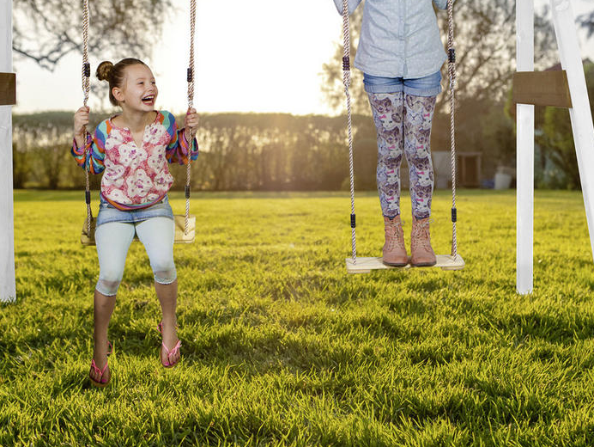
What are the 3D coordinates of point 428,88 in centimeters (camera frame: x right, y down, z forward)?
(72, -74, 380)

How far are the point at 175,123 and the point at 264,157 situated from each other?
11510 millimetres

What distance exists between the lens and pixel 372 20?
3.74 m

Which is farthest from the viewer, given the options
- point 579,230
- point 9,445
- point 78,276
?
point 579,230

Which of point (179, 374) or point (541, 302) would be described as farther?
point (541, 302)

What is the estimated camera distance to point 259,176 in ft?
48.1

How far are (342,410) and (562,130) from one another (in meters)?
15.0

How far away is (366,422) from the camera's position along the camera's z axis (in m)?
2.52

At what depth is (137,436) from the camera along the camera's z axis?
8.12 ft

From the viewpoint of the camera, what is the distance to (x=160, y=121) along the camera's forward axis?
3059 millimetres

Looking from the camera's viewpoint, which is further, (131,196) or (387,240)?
(387,240)

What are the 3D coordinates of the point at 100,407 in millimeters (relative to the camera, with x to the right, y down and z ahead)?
(-742, 689, 2643)

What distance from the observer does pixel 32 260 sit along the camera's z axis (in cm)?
578

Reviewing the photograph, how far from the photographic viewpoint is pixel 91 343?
347 cm

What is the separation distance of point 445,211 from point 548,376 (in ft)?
21.9

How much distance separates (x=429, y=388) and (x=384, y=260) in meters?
0.99

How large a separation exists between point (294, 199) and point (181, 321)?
8.65 m

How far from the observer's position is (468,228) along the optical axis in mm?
7880

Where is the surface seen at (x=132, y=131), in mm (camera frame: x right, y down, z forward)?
(-725, -407, 3011)

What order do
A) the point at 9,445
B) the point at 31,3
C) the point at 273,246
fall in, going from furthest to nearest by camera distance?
the point at 31,3 → the point at 273,246 → the point at 9,445

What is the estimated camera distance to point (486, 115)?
67.6ft

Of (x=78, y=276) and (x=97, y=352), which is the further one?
(x=78, y=276)

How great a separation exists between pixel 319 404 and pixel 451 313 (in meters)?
1.54
